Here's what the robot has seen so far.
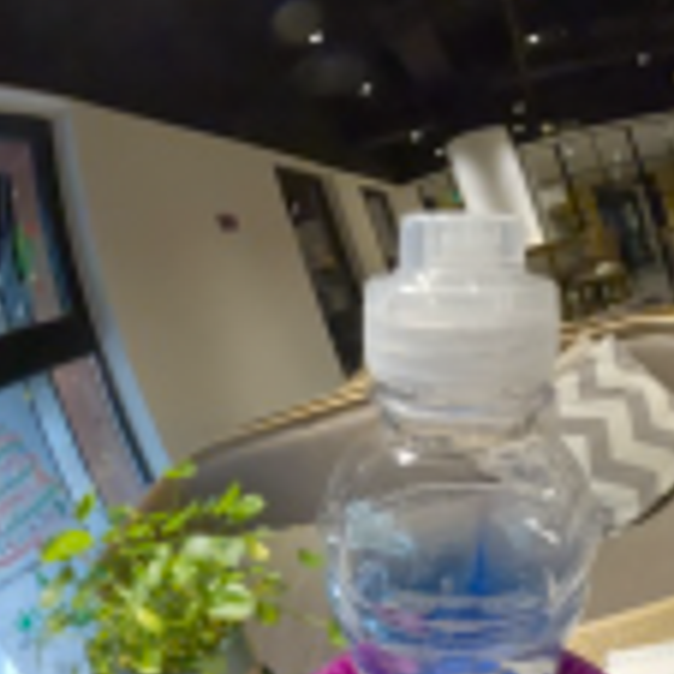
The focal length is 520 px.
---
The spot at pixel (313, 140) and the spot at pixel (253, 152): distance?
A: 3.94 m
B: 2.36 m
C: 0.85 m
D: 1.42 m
C: 0.85 m
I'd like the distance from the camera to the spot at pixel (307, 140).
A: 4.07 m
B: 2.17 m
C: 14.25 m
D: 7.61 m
A: 4.07 m
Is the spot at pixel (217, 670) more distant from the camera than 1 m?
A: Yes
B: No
B: No
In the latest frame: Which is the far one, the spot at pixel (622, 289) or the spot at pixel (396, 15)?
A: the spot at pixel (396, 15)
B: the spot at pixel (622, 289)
B: the spot at pixel (622, 289)
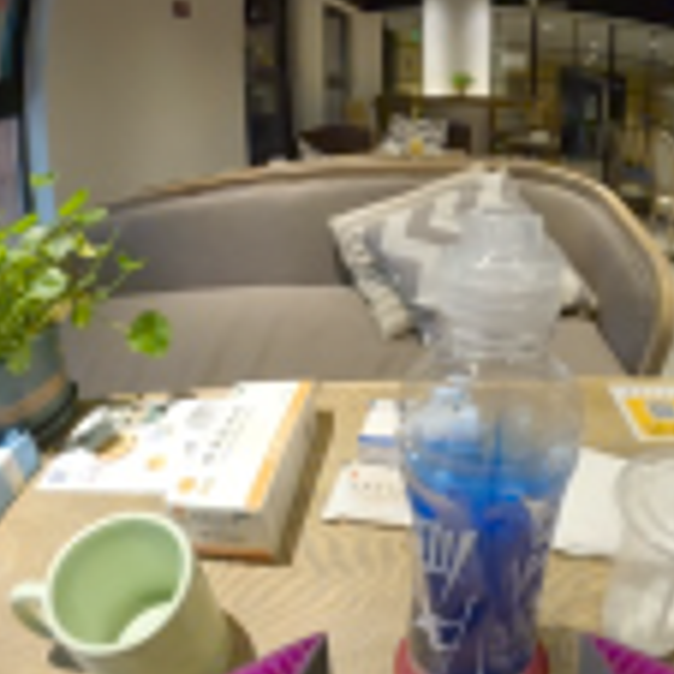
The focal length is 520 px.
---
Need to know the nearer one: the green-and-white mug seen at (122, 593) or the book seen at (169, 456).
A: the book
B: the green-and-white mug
B: the green-and-white mug
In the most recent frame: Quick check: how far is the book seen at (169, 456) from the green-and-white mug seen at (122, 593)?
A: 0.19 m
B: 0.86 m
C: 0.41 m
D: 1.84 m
A: 0.19 m
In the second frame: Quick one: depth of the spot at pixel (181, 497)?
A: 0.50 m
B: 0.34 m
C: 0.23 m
B: 0.34 m
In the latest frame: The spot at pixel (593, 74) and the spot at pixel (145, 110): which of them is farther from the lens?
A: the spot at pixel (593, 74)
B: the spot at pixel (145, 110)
A: the spot at pixel (593, 74)
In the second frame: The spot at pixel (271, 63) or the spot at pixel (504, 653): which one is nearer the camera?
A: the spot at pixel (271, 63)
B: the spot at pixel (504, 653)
B: the spot at pixel (504, 653)
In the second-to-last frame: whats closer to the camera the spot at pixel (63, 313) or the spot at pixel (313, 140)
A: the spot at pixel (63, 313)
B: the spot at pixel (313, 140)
A: the spot at pixel (63, 313)
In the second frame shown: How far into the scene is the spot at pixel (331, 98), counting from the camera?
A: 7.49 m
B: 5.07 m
B: 5.07 m
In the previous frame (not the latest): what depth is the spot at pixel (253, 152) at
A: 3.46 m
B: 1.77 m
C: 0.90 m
A: 3.46 m
